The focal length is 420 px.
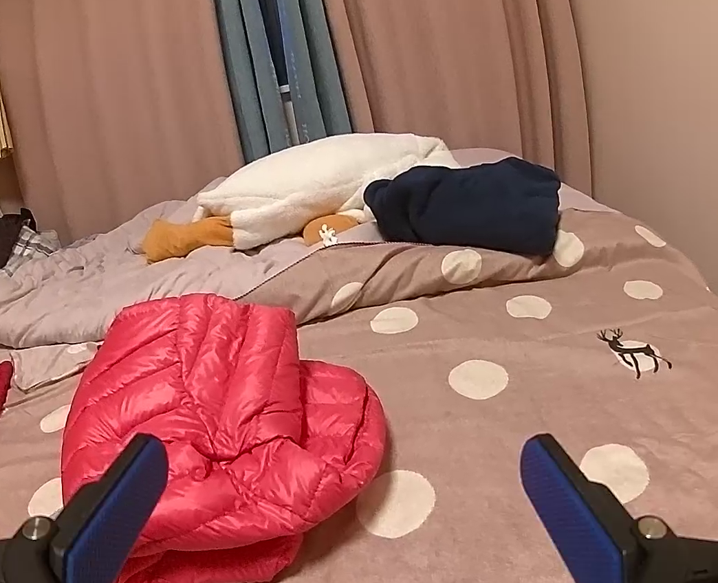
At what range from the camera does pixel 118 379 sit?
283 mm

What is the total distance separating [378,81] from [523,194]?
2.386ft

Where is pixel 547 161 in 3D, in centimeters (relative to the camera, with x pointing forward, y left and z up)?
(121.2, -59.9, 42.3)

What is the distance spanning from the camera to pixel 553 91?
1117 mm

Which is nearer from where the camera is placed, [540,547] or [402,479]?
[540,547]

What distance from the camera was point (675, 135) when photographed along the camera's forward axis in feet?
2.54

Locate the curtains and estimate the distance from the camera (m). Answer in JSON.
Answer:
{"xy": [115, 47], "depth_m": 1.015}

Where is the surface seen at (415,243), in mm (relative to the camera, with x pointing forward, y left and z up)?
(616, -83, 72)

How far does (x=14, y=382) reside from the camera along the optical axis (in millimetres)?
522

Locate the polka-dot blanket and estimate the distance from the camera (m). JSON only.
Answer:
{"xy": [555, 391], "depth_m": 0.352}

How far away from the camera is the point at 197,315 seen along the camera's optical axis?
1.054 feet

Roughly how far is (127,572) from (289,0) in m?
1.28

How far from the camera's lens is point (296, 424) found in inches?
10.80

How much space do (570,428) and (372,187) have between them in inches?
16.67

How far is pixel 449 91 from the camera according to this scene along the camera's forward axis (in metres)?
1.11

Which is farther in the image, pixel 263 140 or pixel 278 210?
pixel 263 140

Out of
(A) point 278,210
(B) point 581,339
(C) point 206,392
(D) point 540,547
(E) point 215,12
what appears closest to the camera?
(D) point 540,547

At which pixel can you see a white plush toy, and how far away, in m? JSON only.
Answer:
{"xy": [328, 178], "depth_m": 0.698}

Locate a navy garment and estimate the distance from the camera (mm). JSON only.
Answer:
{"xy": [472, 205], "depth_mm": 568}

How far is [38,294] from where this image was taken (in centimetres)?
73.6

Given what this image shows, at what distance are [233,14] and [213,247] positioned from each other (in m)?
0.80
